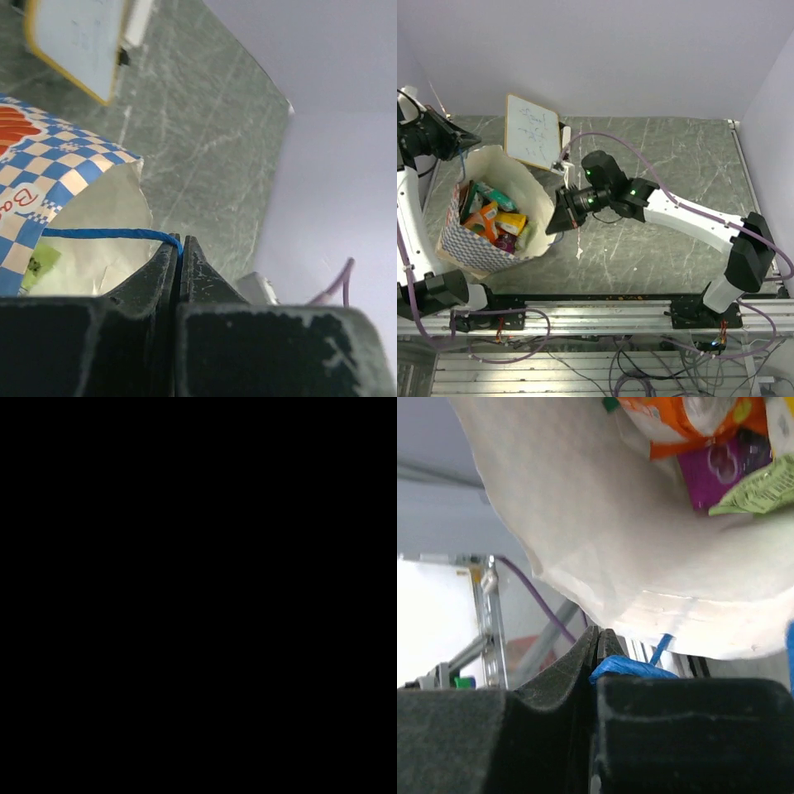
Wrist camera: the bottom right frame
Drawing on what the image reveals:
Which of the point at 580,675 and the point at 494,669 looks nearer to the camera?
the point at 580,675

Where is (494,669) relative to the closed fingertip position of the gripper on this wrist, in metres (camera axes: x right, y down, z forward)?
(-0.241, 0.157, 0.623)

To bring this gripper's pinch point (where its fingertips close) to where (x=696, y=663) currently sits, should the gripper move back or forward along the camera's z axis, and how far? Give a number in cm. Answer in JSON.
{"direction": "forward", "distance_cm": 22.2}

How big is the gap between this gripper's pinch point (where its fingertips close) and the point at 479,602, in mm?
771

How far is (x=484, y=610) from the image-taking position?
827 mm

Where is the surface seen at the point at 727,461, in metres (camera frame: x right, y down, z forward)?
(0.105, -0.107, 0.252)

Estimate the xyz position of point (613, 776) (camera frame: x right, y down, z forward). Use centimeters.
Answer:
(0.2, 1.6, 2.9)

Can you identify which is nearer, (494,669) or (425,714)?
(425,714)

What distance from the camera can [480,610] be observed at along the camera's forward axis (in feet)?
2.78

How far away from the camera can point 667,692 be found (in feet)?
0.11

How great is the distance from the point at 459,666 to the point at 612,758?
0.93 metres

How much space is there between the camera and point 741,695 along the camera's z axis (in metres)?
0.03

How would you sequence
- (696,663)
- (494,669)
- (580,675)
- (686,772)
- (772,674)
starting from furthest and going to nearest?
(494,669)
(696,663)
(772,674)
(580,675)
(686,772)

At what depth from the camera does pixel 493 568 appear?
32.01 inches

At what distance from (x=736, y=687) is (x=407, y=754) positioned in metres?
0.03

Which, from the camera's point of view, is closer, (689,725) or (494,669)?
(689,725)

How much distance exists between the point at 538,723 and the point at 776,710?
2.8cm

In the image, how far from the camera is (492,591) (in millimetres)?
802

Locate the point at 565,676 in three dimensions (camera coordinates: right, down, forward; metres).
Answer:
(-0.008, 0.022, 0.088)

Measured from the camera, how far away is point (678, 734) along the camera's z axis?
3.1 centimetres

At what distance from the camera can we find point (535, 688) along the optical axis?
0.258ft

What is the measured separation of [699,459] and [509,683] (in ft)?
2.08

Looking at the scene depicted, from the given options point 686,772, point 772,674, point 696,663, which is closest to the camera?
point 686,772

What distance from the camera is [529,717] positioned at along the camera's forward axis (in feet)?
0.12

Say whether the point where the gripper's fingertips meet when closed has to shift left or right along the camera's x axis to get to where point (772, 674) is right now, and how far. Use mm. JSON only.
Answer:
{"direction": "right", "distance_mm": 168}
